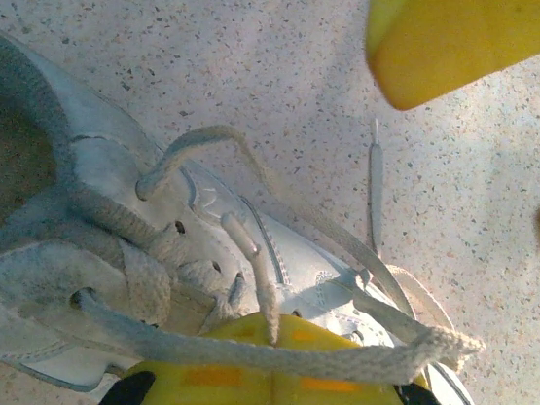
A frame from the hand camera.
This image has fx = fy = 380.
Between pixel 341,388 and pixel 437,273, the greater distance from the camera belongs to pixel 437,273.
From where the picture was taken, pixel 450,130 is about 0.27 m away.
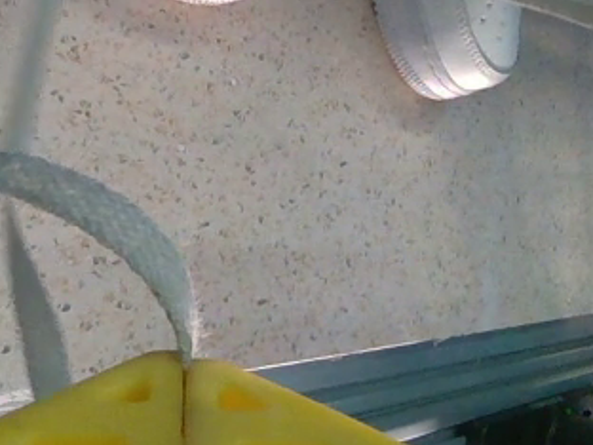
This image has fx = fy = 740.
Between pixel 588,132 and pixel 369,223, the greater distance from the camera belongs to pixel 588,132.
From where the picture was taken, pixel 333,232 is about 0.38 m away.
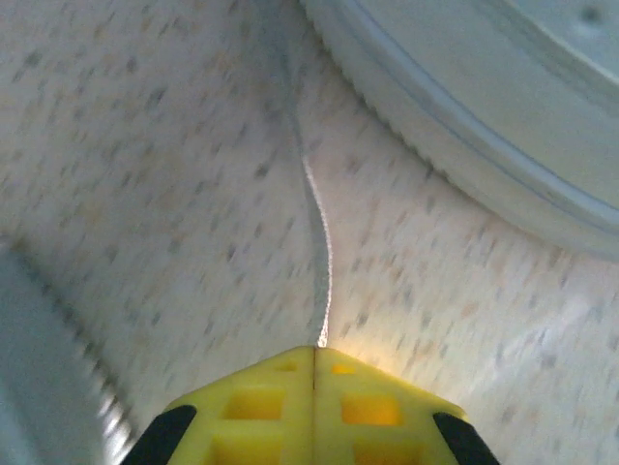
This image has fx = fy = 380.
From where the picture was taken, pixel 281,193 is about 0.10 m away.
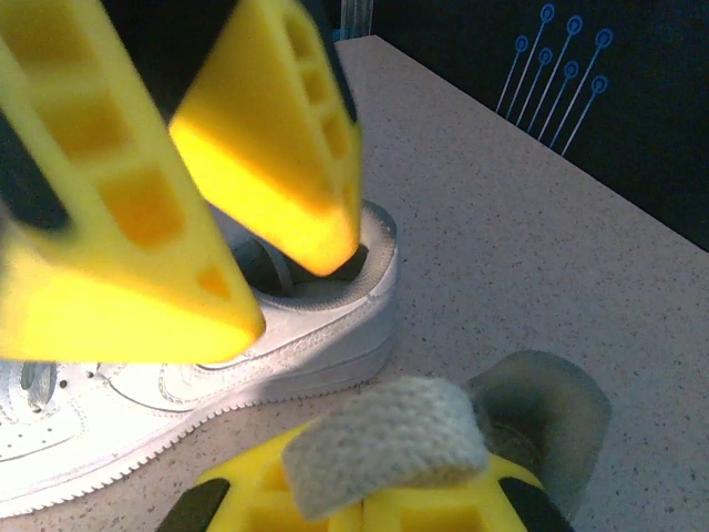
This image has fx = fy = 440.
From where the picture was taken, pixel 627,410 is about 0.30 m away.
